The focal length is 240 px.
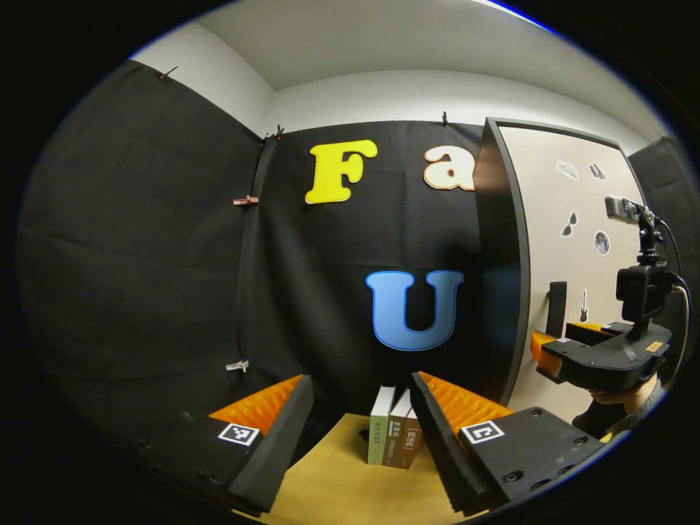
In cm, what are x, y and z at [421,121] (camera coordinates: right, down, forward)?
(32.8, -76.2, 88.0)

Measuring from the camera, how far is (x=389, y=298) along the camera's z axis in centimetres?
80.4

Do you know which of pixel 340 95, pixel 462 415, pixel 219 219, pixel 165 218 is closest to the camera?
pixel 462 415

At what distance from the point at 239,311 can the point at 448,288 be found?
2.529 ft

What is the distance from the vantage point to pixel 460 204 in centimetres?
80.1

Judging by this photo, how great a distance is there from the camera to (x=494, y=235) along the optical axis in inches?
17.82

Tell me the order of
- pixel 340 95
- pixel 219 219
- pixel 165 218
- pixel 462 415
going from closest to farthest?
pixel 462 415, pixel 165 218, pixel 219 219, pixel 340 95

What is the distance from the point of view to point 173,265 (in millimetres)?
524

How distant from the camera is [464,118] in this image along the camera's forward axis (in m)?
0.841

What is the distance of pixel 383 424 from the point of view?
0.426 meters

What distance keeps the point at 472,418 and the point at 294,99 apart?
176.7cm

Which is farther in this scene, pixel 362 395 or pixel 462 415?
pixel 362 395

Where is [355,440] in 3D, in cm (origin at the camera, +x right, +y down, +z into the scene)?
(1.1, 69.2, 57.7)

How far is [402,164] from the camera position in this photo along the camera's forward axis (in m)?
0.859

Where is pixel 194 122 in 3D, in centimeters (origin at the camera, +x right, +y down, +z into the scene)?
(-52.3, -52.9, 50.5)

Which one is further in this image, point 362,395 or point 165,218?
point 362,395

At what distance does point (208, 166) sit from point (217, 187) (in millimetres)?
95

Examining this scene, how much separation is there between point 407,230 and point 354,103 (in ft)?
2.982

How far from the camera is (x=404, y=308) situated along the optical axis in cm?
79.5

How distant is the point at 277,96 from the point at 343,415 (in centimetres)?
220.3

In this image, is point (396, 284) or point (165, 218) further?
point (396, 284)

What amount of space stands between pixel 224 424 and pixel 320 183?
0.917 metres

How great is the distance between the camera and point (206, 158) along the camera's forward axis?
609 millimetres
